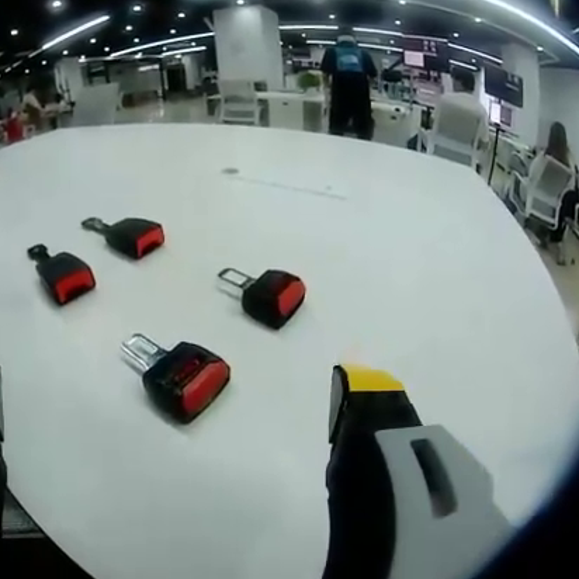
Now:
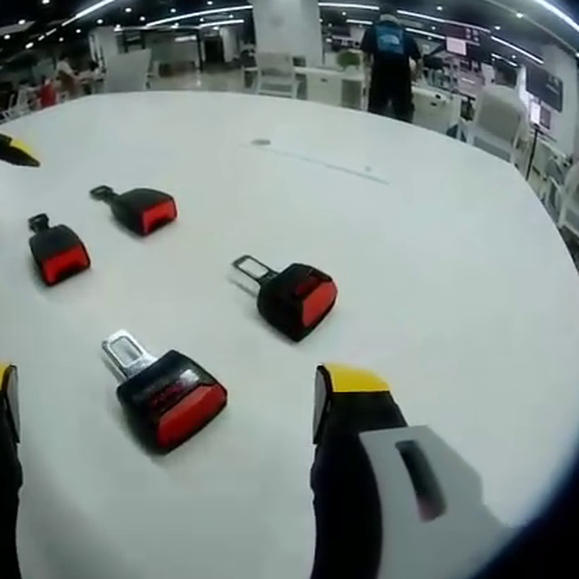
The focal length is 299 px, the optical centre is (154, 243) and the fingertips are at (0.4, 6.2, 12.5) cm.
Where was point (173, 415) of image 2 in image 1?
[194, 386]
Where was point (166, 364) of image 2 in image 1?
[179, 352]
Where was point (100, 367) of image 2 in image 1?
[120, 364]
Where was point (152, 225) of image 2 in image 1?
[144, 249]
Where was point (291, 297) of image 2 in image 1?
[269, 295]
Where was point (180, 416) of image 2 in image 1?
[199, 386]
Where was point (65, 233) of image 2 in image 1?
[69, 260]
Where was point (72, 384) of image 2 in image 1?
[97, 380]
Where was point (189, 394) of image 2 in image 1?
[203, 369]
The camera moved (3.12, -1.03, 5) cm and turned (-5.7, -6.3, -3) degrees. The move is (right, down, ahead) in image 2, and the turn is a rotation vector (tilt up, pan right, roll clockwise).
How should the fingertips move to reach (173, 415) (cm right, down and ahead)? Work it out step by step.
Match in image 1: (194, 386)
Lens distortion: too large to triangulate
Depth by eye: about 13.3 cm
Right of the camera: about 1.0 cm
Down from the camera: about 8.7 cm
Offset = (right, down, depth) - fingertips = (1.0, 8.7, 13.3) - (0.4, 6.2, 12.5) = (0.6, 2.5, 0.8) cm
Between the fingers? no
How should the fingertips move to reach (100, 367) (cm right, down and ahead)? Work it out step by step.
Match in image 1: (120, 364)
Lens distortion: small
Corrected for the turn = (120, 364) rotated by (5.7, 6.3, 3) degrees = (148, 329)
Shift in x = 148 - 100 = 48 px
Pixels from centre = 148 - 154 = -6 px
Depth = (focal length * move right - pixels from centre * move ahead) / shift = (299 * 3.12 - (-6) * 5) / 48 = (932.88 - (-30)) / 48 = 962.88 / 48 = 20.1 cm
Right of the camera: about -3.9 cm
Down from the camera: about 9.0 cm
Offset = (right, down, depth) - fingertips = (-3.9, 9.0, 20.1) - (0.4, 6.2, 12.5) = (-4.3, 2.8, 7.6) cm
Between the fingers? no
